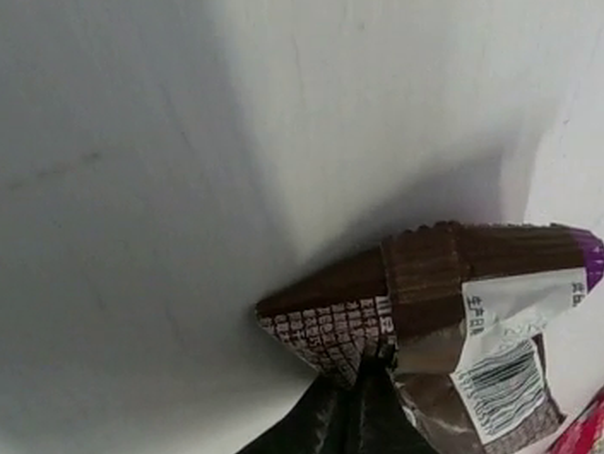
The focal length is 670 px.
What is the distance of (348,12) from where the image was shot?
0.287ft

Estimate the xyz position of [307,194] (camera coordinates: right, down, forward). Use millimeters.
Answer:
(1, -5, 105)

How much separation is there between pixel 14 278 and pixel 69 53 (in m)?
0.03

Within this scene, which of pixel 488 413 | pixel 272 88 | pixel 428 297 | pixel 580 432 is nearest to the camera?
pixel 272 88

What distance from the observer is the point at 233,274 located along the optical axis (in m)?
0.11

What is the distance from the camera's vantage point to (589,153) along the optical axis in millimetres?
146

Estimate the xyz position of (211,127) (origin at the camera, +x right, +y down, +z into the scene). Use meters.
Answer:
(-0.011, -0.012, 0.087)

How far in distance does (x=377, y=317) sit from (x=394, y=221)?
0.02 metres

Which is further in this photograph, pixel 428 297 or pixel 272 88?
pixel 428 297

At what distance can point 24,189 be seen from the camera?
79mm

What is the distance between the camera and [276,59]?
0.09 m

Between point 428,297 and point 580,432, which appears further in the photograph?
point 580,432

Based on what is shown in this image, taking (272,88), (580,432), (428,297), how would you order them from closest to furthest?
(272,88) → (428,297) → (580,432)

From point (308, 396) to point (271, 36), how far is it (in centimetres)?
6.1

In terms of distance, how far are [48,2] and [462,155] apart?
7.4 cm

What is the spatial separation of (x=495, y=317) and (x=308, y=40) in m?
0.06

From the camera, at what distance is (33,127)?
0.246ft

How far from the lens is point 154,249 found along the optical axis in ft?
0.31

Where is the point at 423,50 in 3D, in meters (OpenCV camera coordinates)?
(0.018, -0.025, 0.099)

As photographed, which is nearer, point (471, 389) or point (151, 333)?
point (151, 333)

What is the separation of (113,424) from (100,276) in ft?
0.11

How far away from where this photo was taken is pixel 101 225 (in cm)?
8.8

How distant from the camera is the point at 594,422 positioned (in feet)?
1.06
